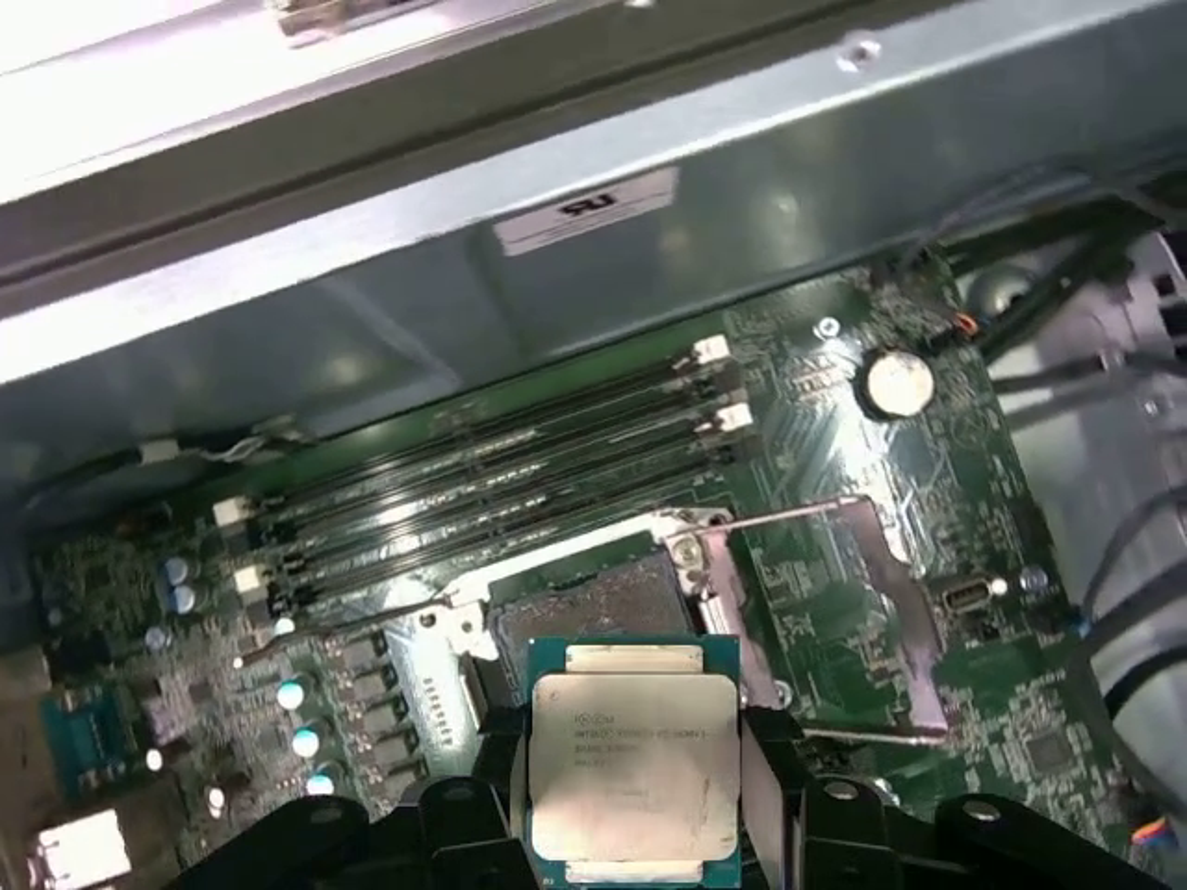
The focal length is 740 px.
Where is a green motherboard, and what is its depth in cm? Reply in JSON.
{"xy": [178, 597], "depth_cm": 22.1}
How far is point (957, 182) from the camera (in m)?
0.174
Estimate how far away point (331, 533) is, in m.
0.227
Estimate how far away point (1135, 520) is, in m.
0.241
